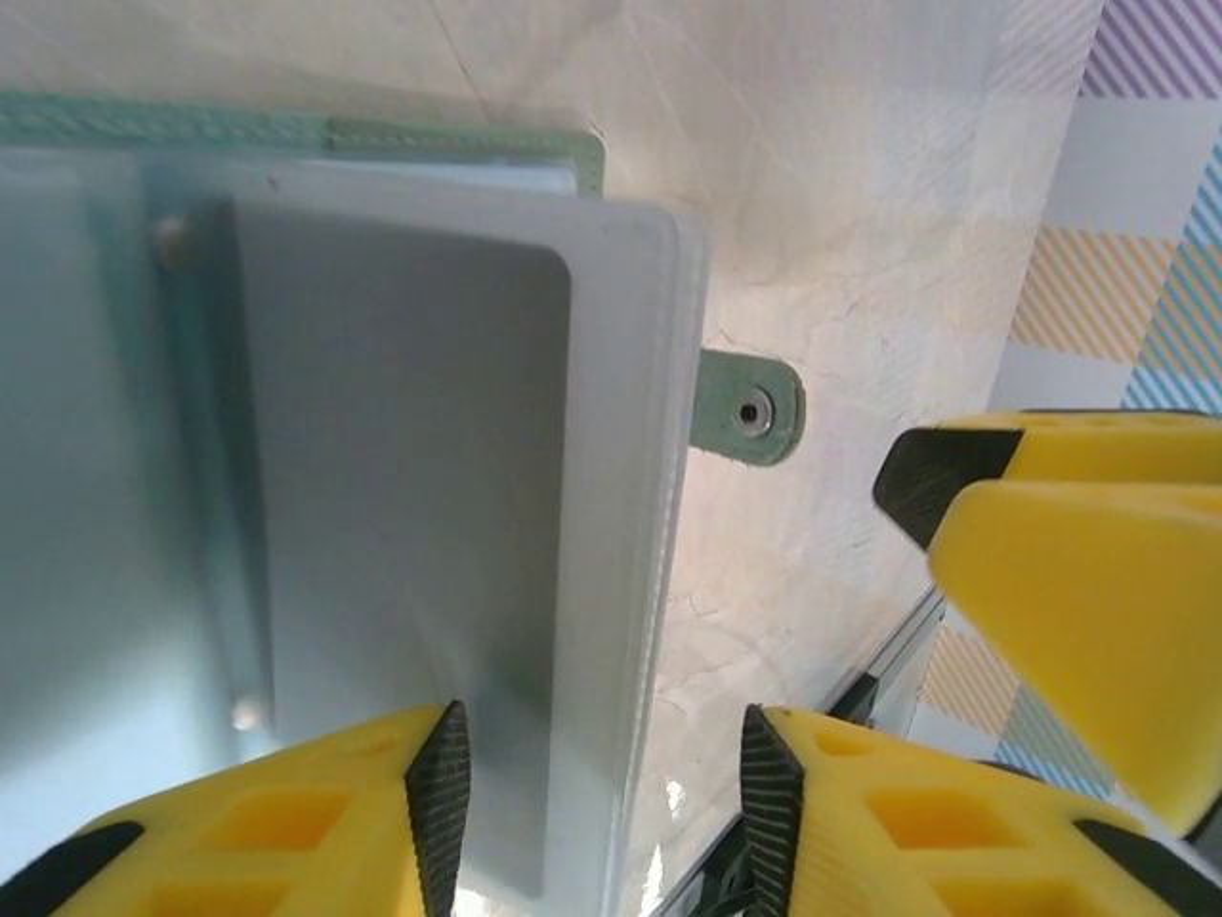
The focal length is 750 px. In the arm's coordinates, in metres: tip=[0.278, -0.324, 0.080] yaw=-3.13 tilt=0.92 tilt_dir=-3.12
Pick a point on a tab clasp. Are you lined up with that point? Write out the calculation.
Tab clasp: pixel (749, 405)
Spot straight below the gripper: (586, 733)
Gap right in the image ≈ 0.066 m
Gap up in the image ≈ 0.021 m
Image right, in the arm's axes = (cos(yaw), sin(yaw)) = (cos(-3.13), sin(-3.13)) = (-1.000, -0.012)
Image up, in the arm's axes = (-sin(yaw), cos(yaw)) = (0.012, -1.000)
Move = gap right * image right + gap up * image up = 0.066 * (-1.000, -0.012) + 0.021 * (0.012, -1.000) = (-0.066, -0.022) m
New position = tip + move = (0.278, -0.324) + (-0.066, -0.022) = (0.212, -0.346) m
Length of the move = sqrt((-0.066)^2 + (-0.022)^2) = 0.070 m
Lined up (within 0.02 m)? 0.070 >= 0.02, so no
